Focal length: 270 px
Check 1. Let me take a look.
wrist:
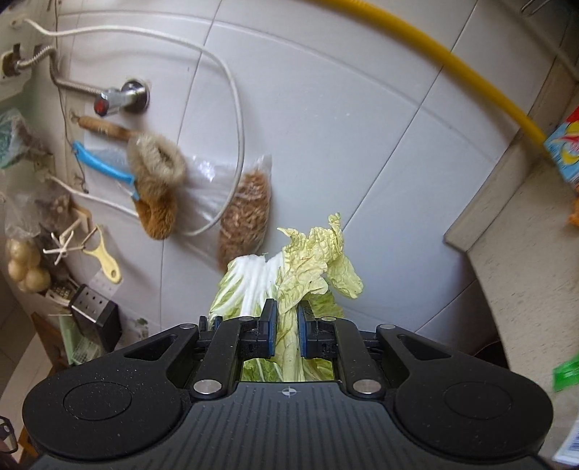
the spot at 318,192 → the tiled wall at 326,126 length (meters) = 0.084
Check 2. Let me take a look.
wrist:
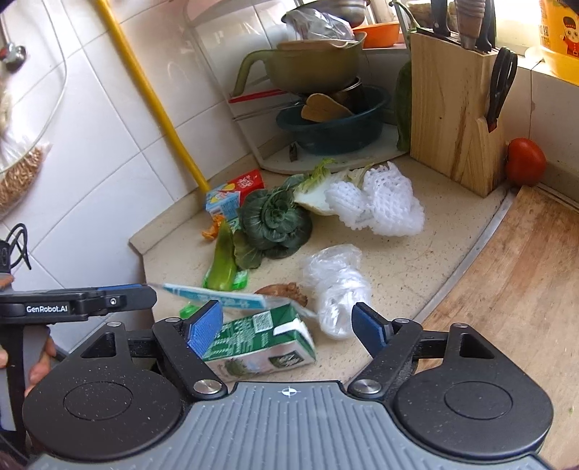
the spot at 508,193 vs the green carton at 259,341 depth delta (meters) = 0.059
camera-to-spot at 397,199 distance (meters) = 0.292
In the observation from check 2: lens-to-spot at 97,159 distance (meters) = 0.383
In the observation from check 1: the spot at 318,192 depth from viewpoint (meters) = 0.331
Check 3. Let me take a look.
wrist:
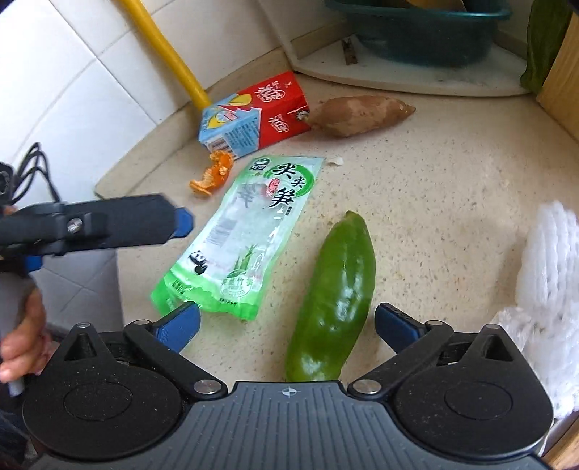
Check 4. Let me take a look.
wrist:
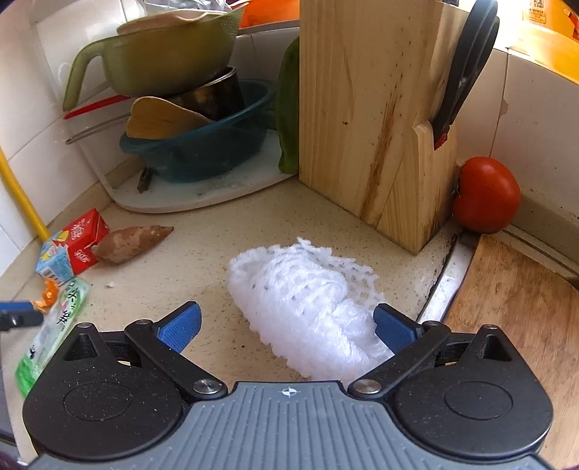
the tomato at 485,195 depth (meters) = 0.173
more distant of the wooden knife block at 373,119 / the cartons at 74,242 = cartons
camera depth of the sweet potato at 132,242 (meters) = 0.249
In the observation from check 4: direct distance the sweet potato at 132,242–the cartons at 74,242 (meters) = 0.089
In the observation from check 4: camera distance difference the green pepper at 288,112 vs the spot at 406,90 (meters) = 0.115
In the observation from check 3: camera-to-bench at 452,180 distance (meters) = 0.168
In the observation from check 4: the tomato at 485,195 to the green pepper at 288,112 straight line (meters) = 0.198
